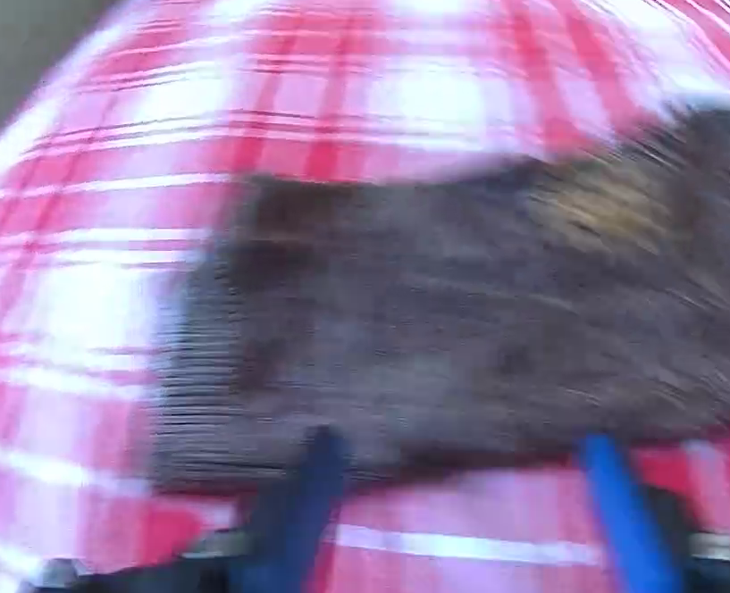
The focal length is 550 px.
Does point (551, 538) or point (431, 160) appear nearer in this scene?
point (551, 538)

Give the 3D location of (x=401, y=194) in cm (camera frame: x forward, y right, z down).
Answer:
(24.8, 1.6, -4.6)

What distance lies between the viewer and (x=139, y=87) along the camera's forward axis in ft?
1.150

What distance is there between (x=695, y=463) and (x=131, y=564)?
0.633 feet

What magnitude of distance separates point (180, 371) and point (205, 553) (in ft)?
0.414

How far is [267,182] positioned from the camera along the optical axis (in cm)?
24.3

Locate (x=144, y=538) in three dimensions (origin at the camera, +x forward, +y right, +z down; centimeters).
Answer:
(16.3, -7.7, 7.9)

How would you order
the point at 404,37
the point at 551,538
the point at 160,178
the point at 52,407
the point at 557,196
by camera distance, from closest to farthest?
the point at 551,538 < the point at 52,407 < the point at 557,196 < the point at 160,178 < the point at 404,37

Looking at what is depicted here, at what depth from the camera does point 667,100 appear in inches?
11.20

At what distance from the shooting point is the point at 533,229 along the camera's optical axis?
225 millimetres

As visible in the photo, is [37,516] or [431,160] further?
[431,160]

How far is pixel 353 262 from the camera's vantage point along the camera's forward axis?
0.730 feet

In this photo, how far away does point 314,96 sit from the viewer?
0.312 m

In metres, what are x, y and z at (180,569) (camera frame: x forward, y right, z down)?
(0.074, -0.029, 0.041)

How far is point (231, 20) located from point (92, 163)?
18.5cm

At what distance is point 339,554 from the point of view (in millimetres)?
156

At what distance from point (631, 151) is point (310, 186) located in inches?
6.09

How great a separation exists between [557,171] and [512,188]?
0.024 metres

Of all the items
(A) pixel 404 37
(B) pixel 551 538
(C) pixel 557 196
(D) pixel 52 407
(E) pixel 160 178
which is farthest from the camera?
(A) pixel 404 37

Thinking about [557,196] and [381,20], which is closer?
[557,196]

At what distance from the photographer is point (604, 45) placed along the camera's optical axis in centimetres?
33.2

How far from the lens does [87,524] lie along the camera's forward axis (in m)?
0.167

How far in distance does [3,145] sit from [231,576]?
1.302 ft
